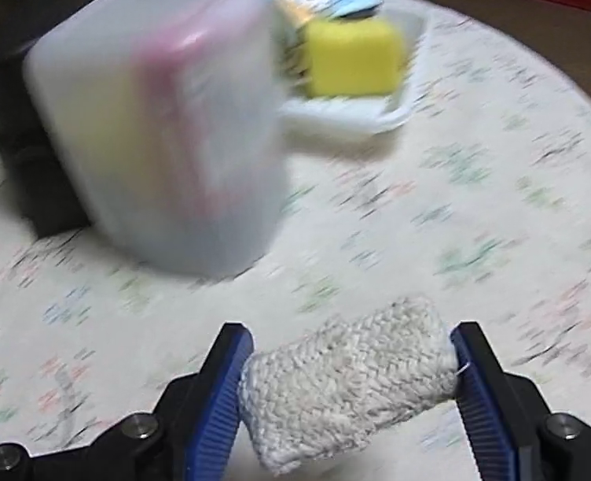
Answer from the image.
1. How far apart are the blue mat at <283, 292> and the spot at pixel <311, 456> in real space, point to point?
I don't see any blue mat in this image.
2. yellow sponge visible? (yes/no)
Yes.
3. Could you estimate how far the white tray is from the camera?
Roughly 27.4 centimetres.
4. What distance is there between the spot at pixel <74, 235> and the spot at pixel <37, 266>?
Roughly 3.0 centimetres.
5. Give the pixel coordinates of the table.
<504, 179>
